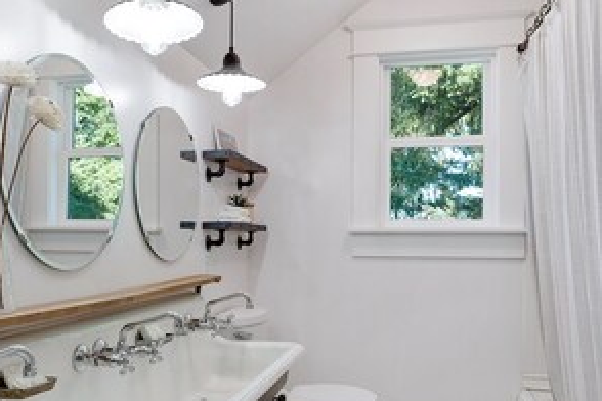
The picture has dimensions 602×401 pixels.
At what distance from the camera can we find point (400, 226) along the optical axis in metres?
3.03

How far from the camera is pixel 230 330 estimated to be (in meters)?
2.51

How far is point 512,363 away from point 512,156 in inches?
41.8

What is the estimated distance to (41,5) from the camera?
148cm

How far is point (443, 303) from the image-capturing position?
2907mm

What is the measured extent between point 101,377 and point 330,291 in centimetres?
170

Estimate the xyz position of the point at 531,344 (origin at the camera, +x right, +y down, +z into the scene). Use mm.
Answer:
(1159, 743, 2795)

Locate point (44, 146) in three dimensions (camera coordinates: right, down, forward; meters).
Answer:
(-0.69, -0.14, 1.44)

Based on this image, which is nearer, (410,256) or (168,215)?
(168,215)

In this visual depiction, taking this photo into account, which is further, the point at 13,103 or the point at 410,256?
the point at 410,256

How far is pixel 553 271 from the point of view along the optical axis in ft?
7.64

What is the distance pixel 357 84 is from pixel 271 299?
50.9 inches

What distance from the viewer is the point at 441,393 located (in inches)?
113

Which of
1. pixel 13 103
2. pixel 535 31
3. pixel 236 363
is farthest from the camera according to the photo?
pixel 535 31

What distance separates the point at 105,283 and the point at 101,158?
0.40 m

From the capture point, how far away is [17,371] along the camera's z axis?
1148 millimetres

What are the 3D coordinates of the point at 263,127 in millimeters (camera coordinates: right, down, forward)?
(-230, -407, 3193)

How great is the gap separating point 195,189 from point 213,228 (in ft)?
0.67

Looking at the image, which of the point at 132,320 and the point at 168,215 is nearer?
the point at 132,320

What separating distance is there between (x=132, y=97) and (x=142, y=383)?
987 mm

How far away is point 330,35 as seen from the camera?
3.15m

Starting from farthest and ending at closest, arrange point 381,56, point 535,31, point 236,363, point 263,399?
point 381,56, point 535,31, point 236,363, point 263,399

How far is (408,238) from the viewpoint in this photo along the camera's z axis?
2.96 metres
